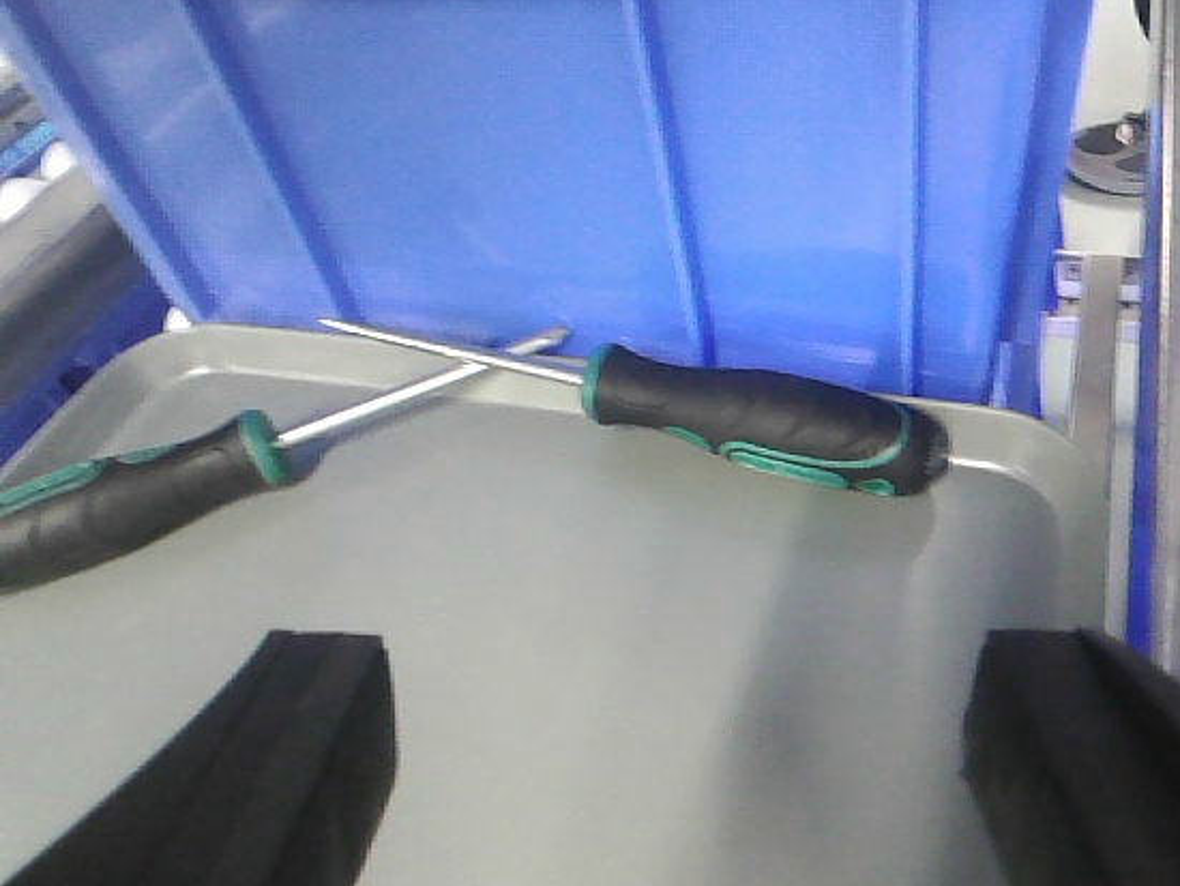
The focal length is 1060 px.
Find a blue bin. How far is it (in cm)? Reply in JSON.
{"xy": [689, 153], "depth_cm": 28.3}
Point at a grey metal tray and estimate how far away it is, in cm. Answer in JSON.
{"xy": [683, 672], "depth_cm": 28.4}
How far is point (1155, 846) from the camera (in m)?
0.081
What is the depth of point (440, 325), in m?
0.373
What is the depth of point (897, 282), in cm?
29.4
